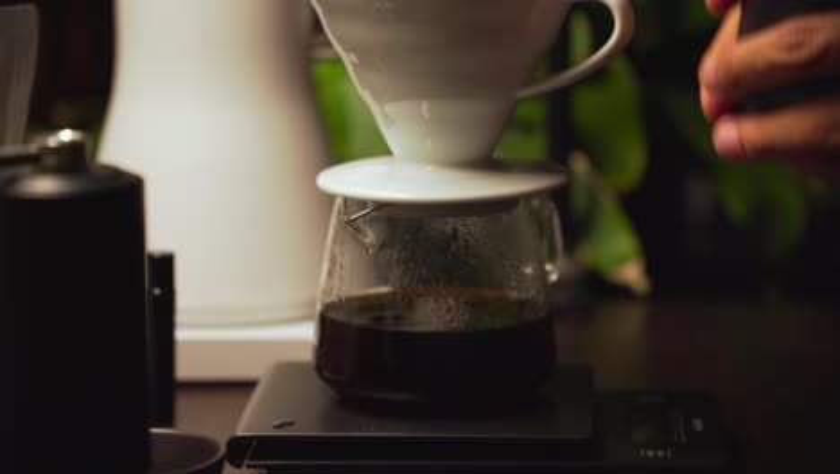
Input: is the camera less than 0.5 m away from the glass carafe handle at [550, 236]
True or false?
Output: False
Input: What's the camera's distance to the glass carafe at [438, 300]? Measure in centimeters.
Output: 79.4 cm from the camera.
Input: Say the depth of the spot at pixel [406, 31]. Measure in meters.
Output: 0.761 m, roughly.
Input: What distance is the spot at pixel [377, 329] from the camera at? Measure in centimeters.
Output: 78.6 cm from the camera.
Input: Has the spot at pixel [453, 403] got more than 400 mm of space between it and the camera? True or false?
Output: True
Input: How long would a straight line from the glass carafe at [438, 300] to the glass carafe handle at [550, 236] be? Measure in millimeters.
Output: It comes to 169 mm.
